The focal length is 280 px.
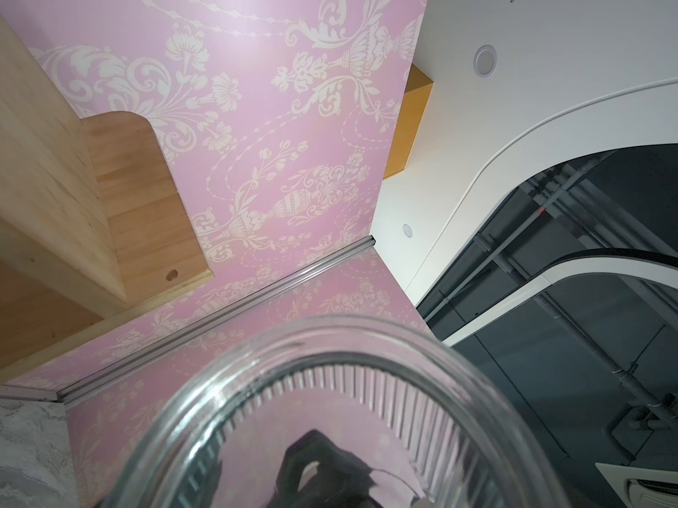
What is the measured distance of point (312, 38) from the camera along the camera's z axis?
1.334ft

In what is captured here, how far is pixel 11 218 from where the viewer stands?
0.112 metres

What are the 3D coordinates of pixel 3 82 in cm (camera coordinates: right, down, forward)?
(-18.5, -8.8, 15.7)

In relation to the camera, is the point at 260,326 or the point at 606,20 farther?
the point at 606,20

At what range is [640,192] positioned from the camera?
1.433m

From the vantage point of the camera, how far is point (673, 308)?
4.980 feet

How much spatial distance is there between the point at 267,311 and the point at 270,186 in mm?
443

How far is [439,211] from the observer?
234.9 centimetres

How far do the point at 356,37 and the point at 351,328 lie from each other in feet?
1.639

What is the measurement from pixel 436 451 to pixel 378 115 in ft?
2.019

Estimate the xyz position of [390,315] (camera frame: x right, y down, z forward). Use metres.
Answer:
(0.170, 0.187, 0.934)

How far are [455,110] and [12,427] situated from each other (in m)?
2.175

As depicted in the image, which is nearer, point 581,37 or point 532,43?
point 581,37

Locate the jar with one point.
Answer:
(334, 351)

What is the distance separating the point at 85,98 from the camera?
32.1cm

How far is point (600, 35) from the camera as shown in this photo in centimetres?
107.6

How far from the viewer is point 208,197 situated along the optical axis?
52.2cm
